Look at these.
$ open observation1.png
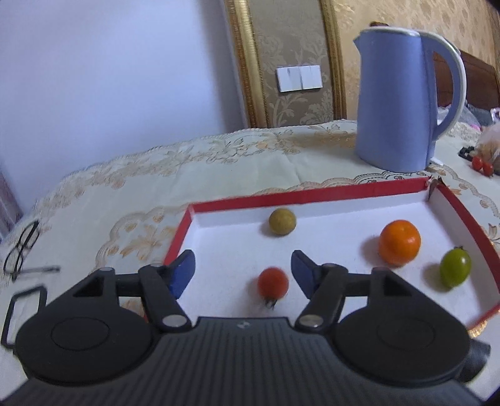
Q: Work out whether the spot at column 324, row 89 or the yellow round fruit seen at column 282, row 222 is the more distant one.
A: Farther: the spot at column 324, row 89
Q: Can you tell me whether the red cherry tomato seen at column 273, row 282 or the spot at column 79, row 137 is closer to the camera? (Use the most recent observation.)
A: The red cherry tomato seen at column 273, row 282 is closer to the camera.
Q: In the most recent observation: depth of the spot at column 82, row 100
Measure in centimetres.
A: Around 69.7 cm.
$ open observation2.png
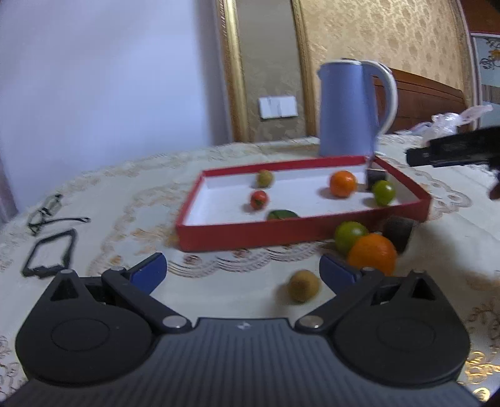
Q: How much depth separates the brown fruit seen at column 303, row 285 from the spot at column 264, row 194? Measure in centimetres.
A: Something like 14.7 cm.
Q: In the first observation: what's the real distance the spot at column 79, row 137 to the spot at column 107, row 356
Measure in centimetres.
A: That's roughly 100.2 cm.
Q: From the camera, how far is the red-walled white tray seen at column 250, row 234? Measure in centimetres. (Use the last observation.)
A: Around 23.3 cm.
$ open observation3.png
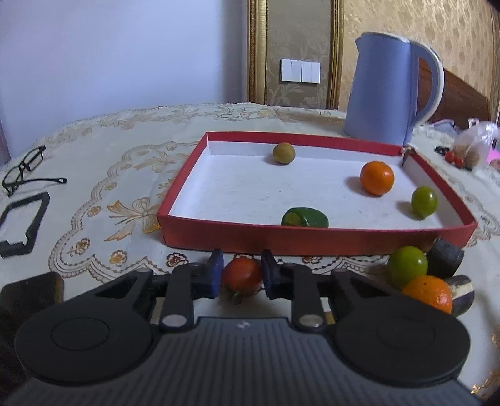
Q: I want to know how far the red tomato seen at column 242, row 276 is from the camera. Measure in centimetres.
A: 12.5 cm, roughly.
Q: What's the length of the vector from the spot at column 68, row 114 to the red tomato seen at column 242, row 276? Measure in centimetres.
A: About 107.2 cm, straight-line.
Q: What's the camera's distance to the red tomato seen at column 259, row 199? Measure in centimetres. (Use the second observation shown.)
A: Roughly 30.5 cm.
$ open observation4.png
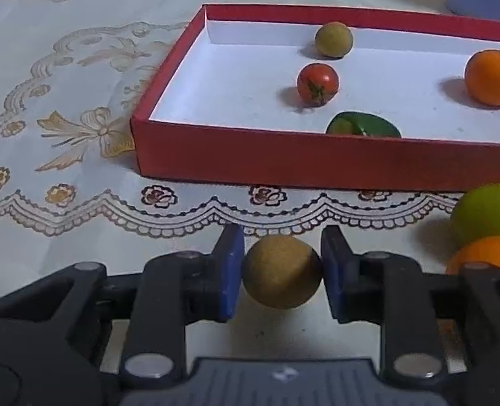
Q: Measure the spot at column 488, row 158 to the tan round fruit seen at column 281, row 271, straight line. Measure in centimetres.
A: ~13.0 cm
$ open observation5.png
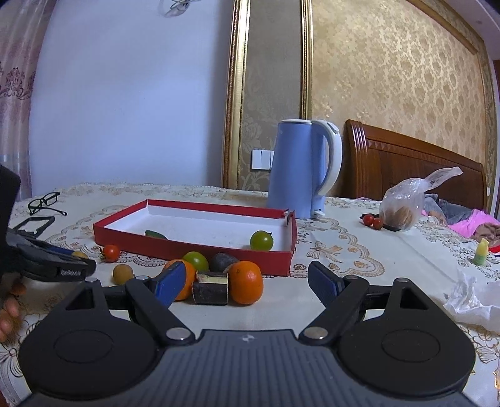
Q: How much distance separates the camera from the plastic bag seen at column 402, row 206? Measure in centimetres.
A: I'd say 44.4 cm.
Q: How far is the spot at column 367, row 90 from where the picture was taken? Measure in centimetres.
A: Close to 110.7 cm.
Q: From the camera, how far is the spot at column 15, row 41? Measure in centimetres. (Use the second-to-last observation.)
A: Estimated at 38.9 cm.
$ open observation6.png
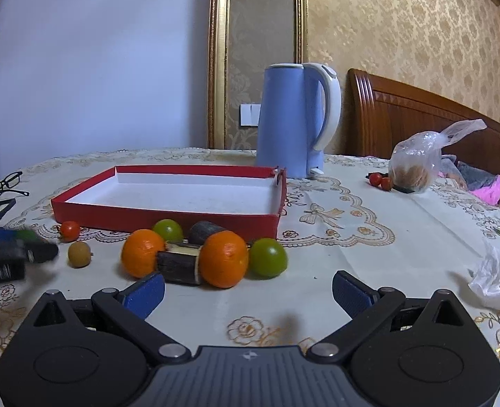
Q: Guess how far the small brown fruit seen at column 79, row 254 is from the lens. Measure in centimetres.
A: Approximately 21.2 cm.
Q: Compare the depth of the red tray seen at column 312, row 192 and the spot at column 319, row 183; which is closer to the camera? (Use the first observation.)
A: The red tray seen at column 312, row 192, I think.
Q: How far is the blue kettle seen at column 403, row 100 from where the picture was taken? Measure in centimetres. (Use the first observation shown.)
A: Maybe 25.9 cm.
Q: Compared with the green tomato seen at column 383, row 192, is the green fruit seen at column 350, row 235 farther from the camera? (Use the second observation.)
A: no
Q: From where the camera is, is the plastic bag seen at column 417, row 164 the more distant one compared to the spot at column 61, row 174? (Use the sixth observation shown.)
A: no
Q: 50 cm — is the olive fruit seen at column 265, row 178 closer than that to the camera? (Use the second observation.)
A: yes
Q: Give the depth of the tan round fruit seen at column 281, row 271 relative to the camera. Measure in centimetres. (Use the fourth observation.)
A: Somewhere near 12.9 cm.
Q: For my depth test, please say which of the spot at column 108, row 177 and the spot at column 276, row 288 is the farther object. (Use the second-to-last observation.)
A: The spot at column 108, row 177.
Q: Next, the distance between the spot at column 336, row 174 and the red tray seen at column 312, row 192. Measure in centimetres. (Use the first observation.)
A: ~11.2 cm
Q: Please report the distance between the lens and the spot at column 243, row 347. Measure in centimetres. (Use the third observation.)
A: It's about 5.2 cm away.
